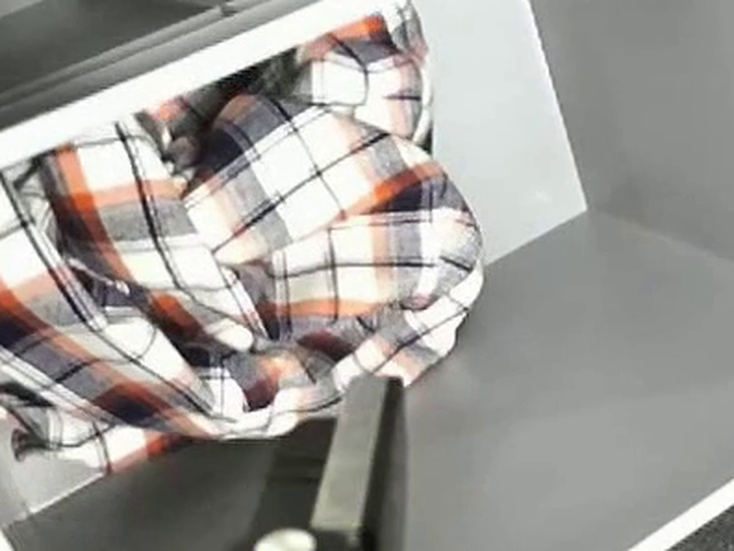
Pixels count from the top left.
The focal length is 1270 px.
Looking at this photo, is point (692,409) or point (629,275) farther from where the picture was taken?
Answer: point (629,275)
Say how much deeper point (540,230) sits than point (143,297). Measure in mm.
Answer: 330 millimetres
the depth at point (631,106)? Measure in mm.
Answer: 1048 millimetres
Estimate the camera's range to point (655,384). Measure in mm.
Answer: 895 millimetres
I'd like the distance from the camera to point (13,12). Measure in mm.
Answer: 904 millimetres
